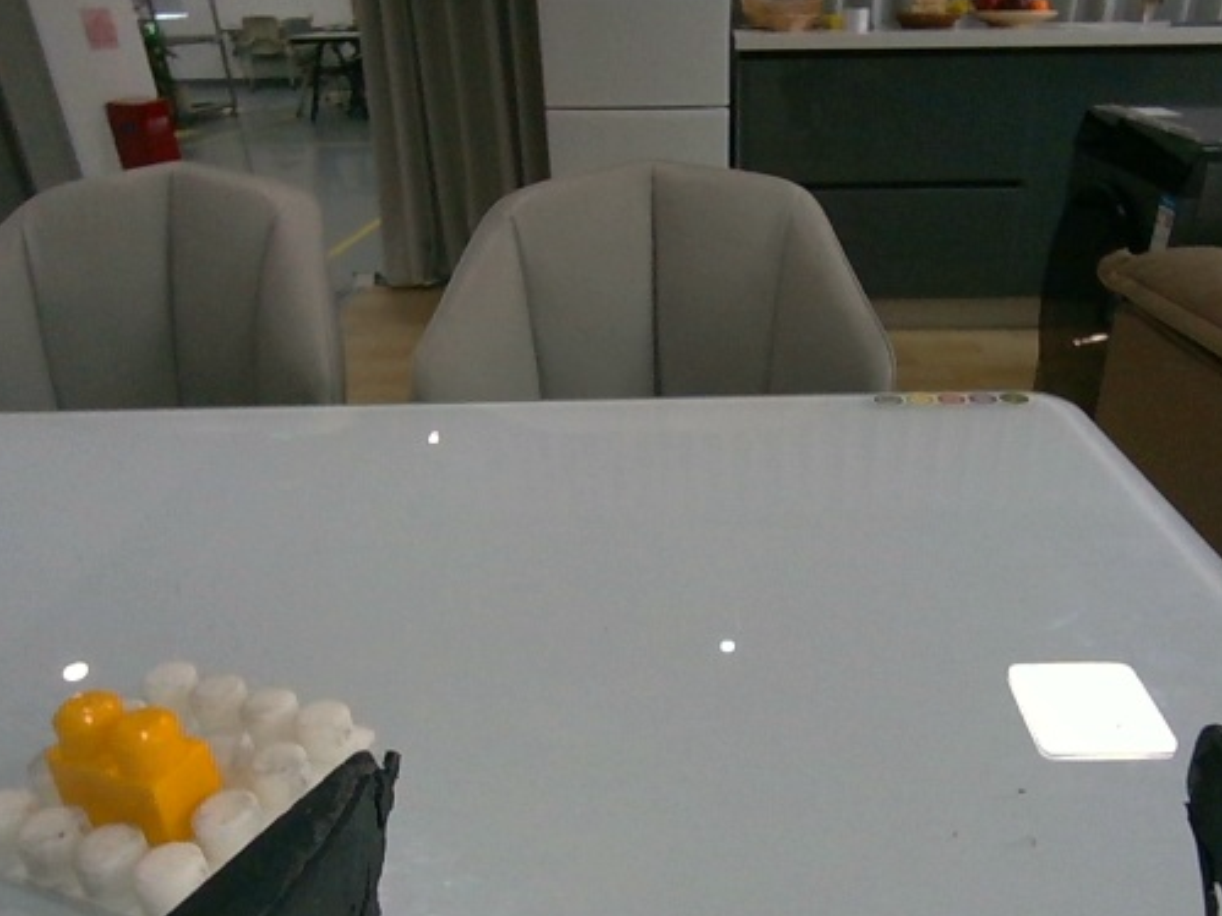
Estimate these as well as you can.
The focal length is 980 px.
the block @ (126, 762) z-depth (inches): 15.6
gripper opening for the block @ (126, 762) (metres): 0.066
